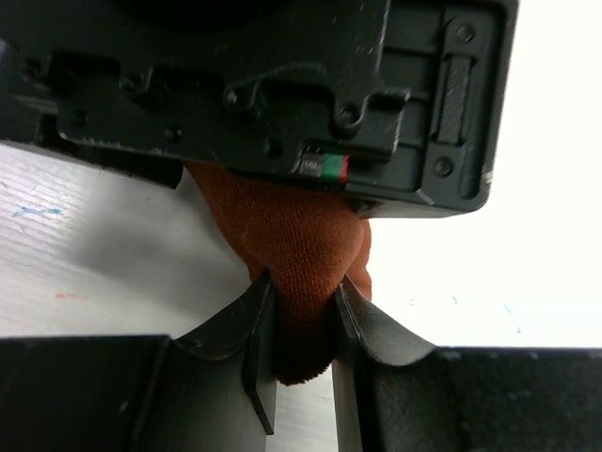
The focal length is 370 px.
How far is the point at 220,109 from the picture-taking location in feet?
0.232

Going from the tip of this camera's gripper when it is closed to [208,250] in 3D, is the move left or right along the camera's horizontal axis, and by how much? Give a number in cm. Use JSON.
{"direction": "left", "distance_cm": 4.6}

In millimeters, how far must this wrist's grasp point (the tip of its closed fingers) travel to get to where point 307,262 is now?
33

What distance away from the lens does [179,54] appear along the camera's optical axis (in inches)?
2.59

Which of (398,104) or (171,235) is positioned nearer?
(398,104)

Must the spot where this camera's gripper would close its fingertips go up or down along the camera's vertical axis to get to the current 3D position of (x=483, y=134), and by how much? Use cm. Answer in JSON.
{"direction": "up", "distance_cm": 4.0}

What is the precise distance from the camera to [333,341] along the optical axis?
0.117 m

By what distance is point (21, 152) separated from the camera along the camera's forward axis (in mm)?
156

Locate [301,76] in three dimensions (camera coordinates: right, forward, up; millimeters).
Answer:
(-1, 65, 27)

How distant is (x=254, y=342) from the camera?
0.080m

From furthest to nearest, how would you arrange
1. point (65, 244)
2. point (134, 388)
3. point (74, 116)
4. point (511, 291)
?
1. point (511, 291)
2. point (65, 244)
3. point (74, 116)
4. point (134, 388)

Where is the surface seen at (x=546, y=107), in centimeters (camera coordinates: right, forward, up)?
(20.7, 32.0, 10.8)

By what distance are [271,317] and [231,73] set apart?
0.067 m

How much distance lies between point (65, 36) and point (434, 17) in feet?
0.248

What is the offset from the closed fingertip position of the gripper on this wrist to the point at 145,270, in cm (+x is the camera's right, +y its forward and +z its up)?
(-7.0, 1.2, 0.1)

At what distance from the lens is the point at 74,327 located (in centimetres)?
14.6

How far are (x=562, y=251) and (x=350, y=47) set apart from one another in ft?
0.918

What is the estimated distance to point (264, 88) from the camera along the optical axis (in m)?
0.068

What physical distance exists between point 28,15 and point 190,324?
12.3cm

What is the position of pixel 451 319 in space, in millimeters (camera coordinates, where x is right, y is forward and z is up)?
(84, 216, -51)

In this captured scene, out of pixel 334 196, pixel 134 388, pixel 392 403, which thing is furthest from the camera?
pixel 334 196

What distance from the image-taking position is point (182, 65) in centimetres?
6.6

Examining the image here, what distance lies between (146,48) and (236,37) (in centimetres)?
1.7

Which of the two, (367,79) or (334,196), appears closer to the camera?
(367,79)

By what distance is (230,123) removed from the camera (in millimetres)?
71

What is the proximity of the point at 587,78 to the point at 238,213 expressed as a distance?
0.410 m

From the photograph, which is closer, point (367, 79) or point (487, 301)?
point (367, 79)
